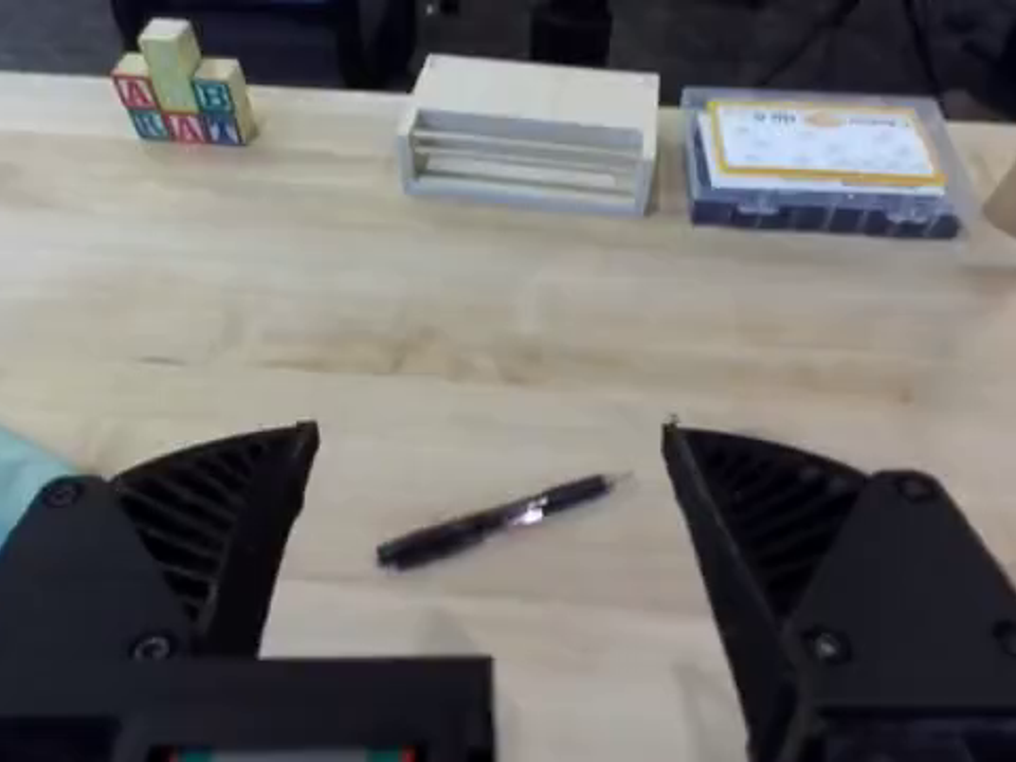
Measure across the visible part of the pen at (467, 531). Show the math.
Physical size ≈ 13.5 cm
Edges: (377, 562), (616, 482)
Size in the image = √((616 - 377)² + (562 - 482)²) = 252 px
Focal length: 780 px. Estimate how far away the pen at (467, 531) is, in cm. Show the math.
Distance = focal length × physical size / size in the image = 780 × 13.5 / 252 = 41.8 cm
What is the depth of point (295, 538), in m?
0.410
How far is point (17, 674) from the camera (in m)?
0.104
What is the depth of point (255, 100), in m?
0.673
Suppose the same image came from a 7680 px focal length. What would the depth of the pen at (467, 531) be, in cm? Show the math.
Distance = focal length × physical size / size in the image = 7680 × 13.5 / 252 = 411.4 cm
